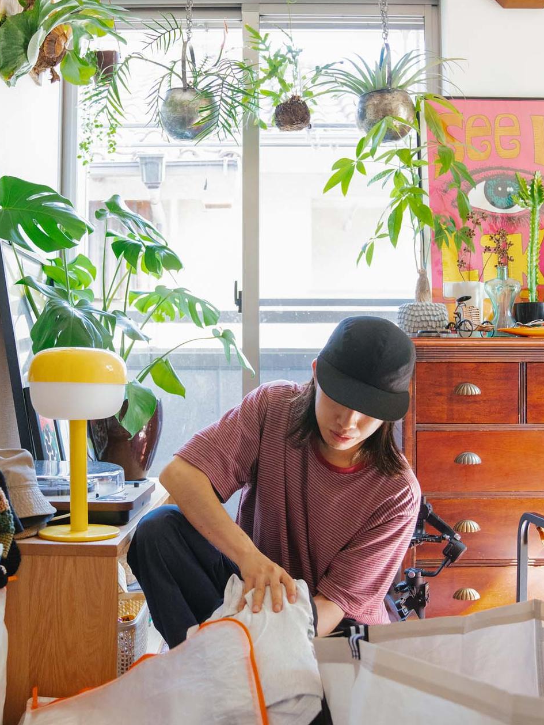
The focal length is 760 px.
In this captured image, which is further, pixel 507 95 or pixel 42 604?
pixel 507 95

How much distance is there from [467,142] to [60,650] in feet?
8.51

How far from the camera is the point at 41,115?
2.99 meters

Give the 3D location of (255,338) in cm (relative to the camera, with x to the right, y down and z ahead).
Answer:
(-7, -11, 336)

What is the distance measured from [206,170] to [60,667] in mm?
2445

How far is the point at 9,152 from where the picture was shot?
258 cm

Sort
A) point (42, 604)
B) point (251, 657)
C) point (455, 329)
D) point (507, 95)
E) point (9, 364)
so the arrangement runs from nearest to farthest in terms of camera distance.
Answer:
point (251, 657) → point (42, 604) → point (9, 364) → point (455, 329) → point (507, 95)

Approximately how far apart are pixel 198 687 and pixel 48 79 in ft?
8.36

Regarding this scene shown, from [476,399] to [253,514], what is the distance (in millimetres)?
1101

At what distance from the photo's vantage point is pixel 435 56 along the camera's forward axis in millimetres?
3395

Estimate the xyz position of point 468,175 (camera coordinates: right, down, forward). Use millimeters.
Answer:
(749, -712, 2945)

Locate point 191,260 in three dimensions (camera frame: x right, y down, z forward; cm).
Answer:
(-36, -46, 344)

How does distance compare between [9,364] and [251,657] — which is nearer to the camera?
[251,657]

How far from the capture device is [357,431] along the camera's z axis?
1.55 m

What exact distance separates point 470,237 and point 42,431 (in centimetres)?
188

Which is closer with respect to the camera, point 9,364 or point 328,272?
point 9,364

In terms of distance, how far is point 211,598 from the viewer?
64.5 inches

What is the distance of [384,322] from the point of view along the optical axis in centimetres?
155

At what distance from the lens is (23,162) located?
9.02 ft

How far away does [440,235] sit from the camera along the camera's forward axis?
3080 mm

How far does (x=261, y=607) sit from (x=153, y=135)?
2.66 metres

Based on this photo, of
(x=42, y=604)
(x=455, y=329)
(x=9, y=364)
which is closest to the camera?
(x=42, y=604)

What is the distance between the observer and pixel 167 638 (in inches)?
63.9
